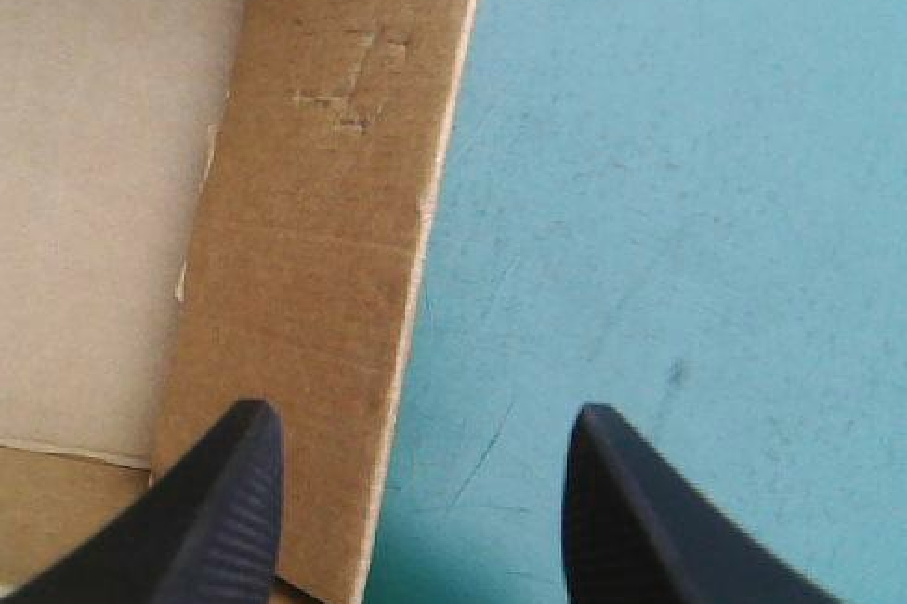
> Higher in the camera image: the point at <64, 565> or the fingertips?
The fingertips are higher in the camera image.
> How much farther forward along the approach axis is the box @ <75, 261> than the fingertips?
I'd say 17.6 centimeters.
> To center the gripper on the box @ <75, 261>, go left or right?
For the box @ <75, 261>, it's left.
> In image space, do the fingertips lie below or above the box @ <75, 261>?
In the picture, the fingertips are below the box @ <75, 261>.
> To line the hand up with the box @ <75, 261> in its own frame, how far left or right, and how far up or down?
Shift 11.4 centimeters to the left and 4.5 centimeters down.
